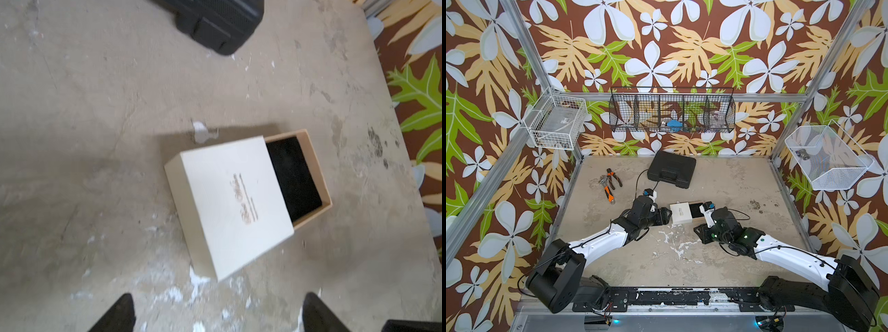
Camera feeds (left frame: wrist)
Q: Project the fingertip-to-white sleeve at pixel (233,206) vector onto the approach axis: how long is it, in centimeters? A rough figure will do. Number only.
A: 9
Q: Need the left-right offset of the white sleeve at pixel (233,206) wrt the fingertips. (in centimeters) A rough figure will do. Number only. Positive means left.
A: -1
